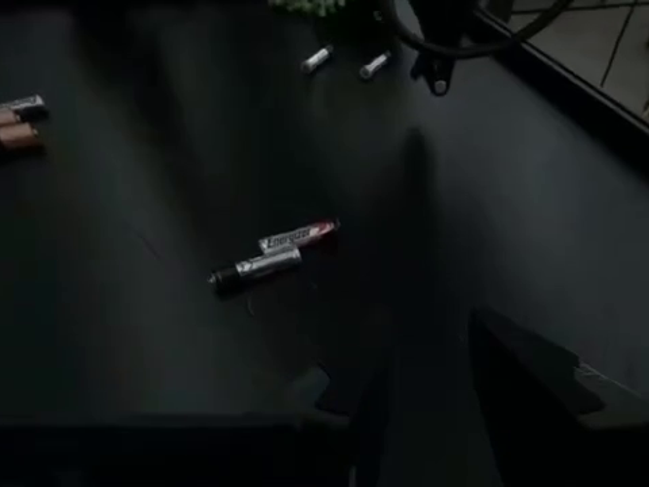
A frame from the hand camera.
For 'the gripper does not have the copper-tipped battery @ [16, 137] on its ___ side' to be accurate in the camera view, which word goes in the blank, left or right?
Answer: right
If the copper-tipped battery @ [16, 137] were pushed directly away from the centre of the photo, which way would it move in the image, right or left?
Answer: left
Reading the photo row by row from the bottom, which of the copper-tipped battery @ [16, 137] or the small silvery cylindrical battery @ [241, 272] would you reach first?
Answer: the small silvery cylindrical battery
